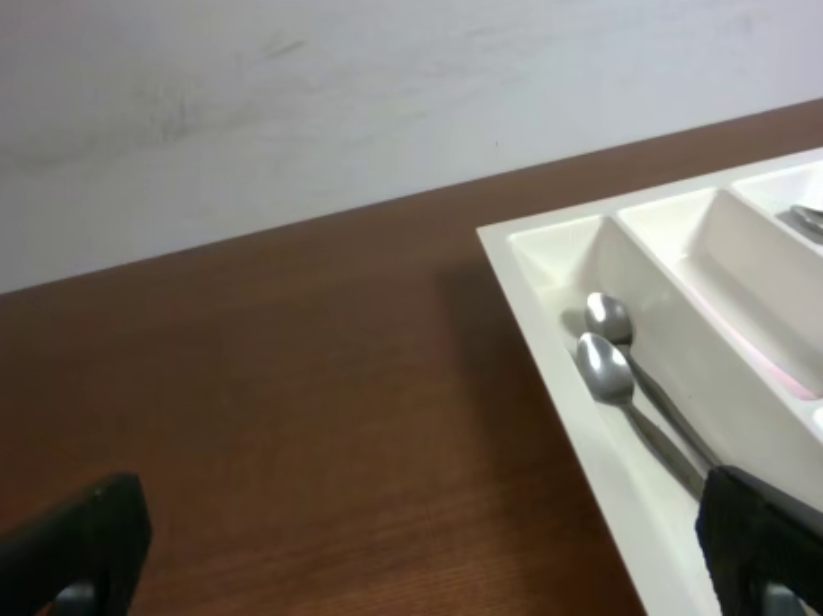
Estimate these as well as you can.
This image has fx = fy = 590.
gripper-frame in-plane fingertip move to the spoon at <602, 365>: 10 cm right / 11 cm down.
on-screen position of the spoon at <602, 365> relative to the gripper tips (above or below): Above.
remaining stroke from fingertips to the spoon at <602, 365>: 20 cm.
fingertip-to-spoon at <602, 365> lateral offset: 10 cm right.
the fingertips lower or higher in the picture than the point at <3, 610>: Higher.
